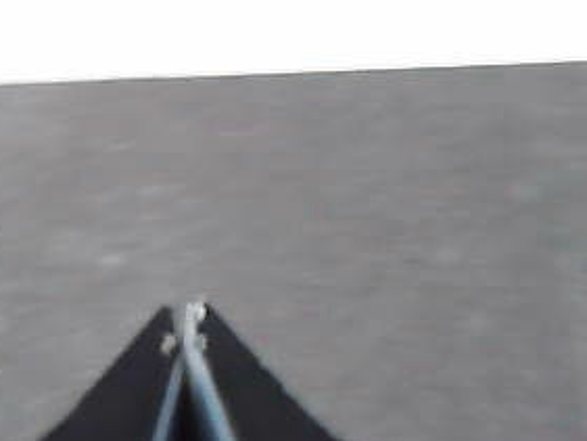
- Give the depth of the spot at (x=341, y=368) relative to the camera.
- 0.506m
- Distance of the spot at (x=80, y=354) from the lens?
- 0.514m
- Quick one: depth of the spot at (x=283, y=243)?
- 0.603m
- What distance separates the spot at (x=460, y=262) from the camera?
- 0.584m
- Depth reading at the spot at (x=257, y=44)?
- 0.805m
